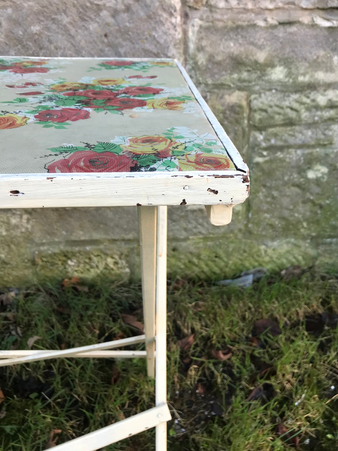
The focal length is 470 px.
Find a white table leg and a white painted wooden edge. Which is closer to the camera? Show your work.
White table leg: at (148, 279), depth ≈ 98.7 cm
White painted wooden edge: at (215, 123), depth ≈ 74.1 cm
Comparison: 74.1 < 98.7
Closer: white painted wooden edge
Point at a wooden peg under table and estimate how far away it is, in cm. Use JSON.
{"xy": [219, 214], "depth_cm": 64.2}
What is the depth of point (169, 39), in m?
1.365
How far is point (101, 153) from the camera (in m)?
0.638
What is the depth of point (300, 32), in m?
1.405
